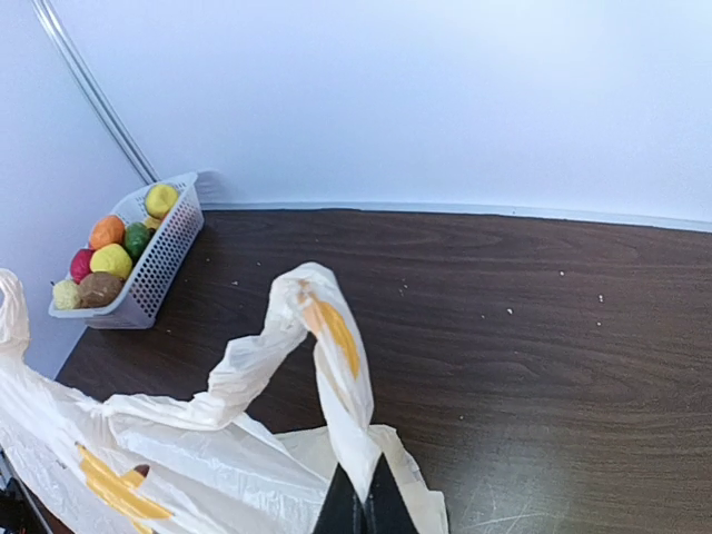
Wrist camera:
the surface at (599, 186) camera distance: 44cm.
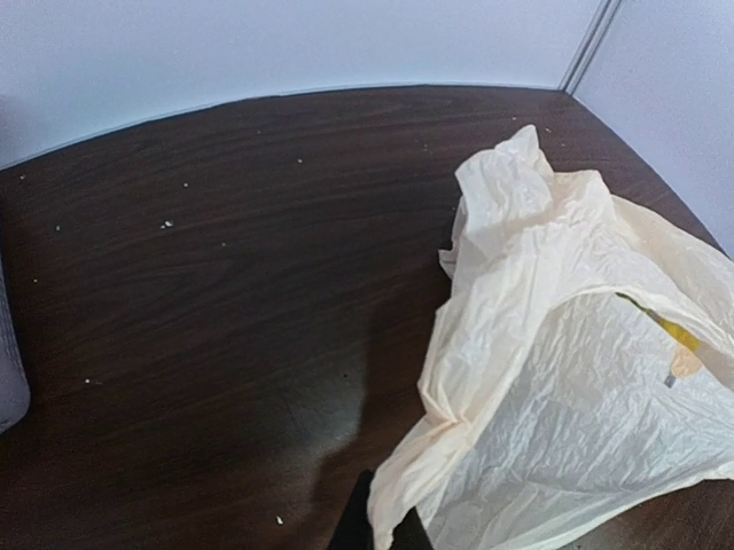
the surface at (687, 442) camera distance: 22cm.
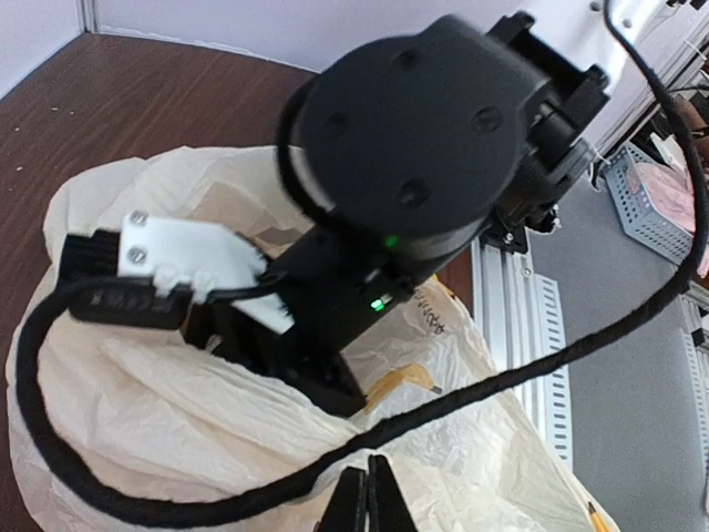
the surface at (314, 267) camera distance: 16cm.
